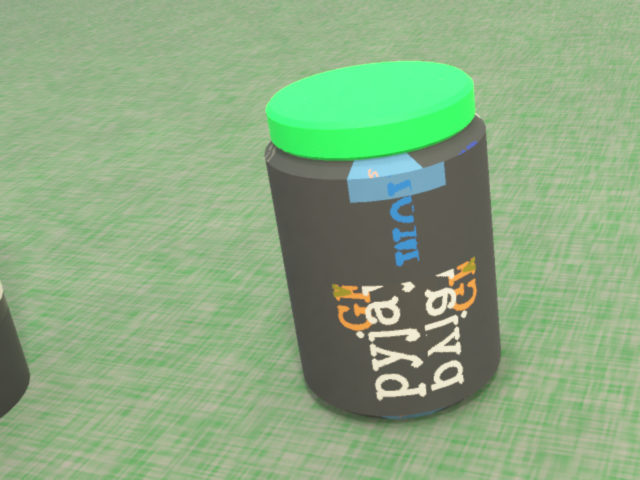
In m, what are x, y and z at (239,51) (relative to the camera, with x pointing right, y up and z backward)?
(-0.092, 0.216, -1.049)

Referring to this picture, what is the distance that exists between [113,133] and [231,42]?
32.2 centimetres

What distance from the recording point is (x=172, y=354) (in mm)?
455

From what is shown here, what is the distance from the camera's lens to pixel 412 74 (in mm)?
372

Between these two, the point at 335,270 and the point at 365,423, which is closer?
the point at 335,270

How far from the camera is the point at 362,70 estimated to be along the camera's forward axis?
1.274ft

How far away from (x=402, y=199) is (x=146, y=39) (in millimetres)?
927

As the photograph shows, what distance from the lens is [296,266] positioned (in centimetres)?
36.7

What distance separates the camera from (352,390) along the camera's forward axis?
37.5cm

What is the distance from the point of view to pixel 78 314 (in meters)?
0.509

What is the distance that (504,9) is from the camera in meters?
1.052

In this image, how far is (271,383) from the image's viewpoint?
0.419 metres

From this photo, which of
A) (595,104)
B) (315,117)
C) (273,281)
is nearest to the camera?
(315,117)

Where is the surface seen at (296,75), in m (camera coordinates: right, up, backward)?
(-0.023, 0.165, -0.915)

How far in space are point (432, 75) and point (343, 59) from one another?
0.593 metres

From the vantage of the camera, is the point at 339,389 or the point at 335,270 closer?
the point at 335,270

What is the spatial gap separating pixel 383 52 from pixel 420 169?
2.107 feet

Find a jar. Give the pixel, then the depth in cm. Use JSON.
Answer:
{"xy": [386, 235], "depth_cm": 33.9}
